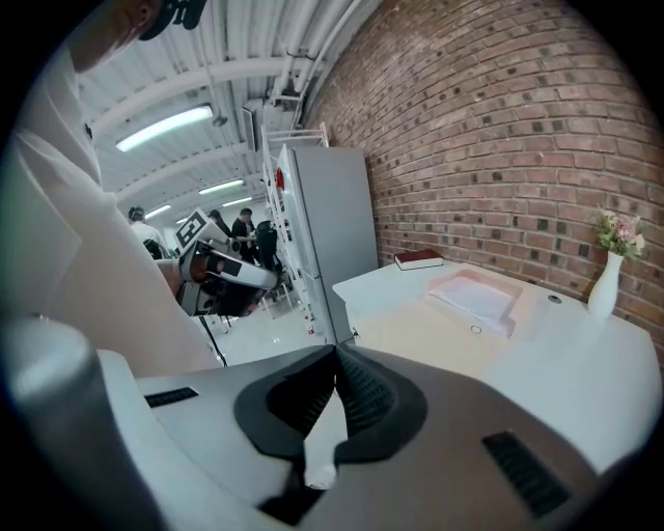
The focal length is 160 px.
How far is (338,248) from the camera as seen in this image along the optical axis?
113.9cm

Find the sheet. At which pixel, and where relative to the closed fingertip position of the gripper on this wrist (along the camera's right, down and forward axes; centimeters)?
(477, 292), offset (53.2, 4.8, 34.6)

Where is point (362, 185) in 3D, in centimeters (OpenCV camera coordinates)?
(22.0, -60.9, 111.0)

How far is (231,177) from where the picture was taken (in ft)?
11.931

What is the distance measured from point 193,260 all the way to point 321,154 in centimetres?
106.3

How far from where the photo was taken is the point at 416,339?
363 mm

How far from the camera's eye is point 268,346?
57.46 inches

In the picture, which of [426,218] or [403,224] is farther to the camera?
[403,224]

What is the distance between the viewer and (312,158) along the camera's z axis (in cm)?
91.7

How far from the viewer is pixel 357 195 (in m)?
1.110

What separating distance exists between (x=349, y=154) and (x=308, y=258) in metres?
0.828

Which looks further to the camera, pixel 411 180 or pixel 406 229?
pixel 406 229

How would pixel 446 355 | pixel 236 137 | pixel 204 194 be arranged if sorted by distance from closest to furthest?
pixel 446 355 → pixel 236 137 → pixel 204 194

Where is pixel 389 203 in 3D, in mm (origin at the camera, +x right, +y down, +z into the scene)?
(412, -454, 1082)

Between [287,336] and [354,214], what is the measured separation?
1.388 m

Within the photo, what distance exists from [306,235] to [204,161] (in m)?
3.372

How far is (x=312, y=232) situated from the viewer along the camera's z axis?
103.3cm

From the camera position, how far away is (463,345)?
0.296 meters
